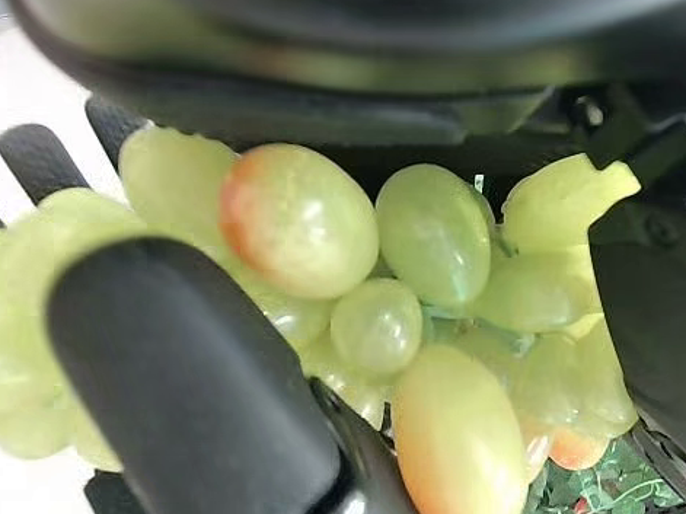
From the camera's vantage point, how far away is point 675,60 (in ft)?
0.147

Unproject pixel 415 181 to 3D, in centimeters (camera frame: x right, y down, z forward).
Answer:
(1.3, -1.4, 8.1)

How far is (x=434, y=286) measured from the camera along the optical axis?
3.22 inches

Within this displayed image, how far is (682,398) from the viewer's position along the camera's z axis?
0.195 feet

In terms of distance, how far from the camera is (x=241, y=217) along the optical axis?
0.068 meters

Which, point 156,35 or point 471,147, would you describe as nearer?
point 156,35

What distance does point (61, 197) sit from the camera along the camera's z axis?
0.077 metres

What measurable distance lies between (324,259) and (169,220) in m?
0.026

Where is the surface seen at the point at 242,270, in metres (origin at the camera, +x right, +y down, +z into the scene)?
(-0.016, 0.002, 0.073)

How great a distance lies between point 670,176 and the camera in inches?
2.02

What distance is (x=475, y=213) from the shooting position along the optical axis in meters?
0.081

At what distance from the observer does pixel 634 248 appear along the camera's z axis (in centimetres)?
5.9

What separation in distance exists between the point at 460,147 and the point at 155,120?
0.150ft

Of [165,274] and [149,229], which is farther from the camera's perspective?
[149,229]

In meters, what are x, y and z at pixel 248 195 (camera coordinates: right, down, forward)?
(-0.013, -0.009, 0.067)

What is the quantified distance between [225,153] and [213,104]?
0.019m

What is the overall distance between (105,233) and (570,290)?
80mm

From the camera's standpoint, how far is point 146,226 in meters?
0.077

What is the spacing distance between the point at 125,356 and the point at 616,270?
0.067m

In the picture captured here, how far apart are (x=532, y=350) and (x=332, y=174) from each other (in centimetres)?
5.3

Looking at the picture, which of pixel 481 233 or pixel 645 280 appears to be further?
pixel 481 233
